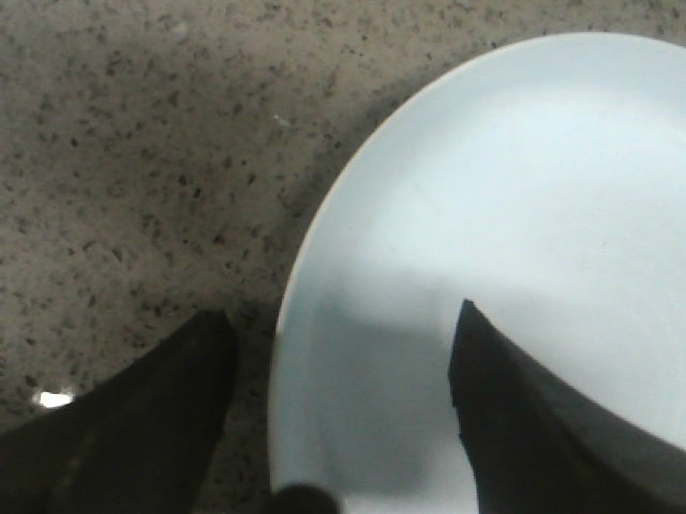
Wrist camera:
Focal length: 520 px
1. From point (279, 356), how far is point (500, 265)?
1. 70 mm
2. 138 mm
1
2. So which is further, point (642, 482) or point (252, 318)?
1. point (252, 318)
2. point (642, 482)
1
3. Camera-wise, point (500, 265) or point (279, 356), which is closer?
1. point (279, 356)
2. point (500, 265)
1
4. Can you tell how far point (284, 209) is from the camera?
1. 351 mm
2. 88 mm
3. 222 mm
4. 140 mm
4
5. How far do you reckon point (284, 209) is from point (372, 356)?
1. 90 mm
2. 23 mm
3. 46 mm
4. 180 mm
3
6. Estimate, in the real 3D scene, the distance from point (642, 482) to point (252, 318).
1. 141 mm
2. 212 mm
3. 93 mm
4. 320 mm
3
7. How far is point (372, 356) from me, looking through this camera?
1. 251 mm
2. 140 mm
2
